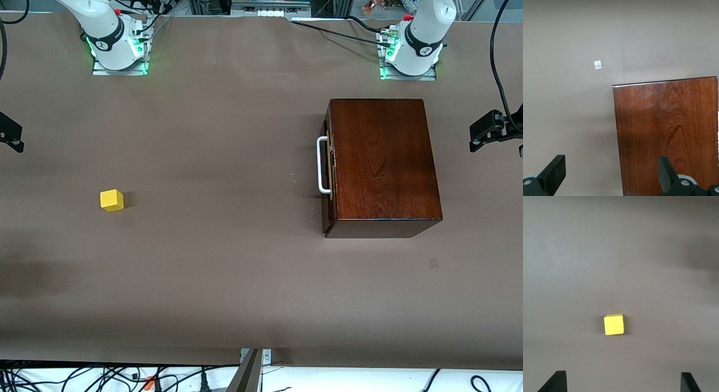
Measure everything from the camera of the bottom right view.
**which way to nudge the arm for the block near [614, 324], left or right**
It's left for the block near [614, 324].

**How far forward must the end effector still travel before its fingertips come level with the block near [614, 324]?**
It's 36.1 cm.

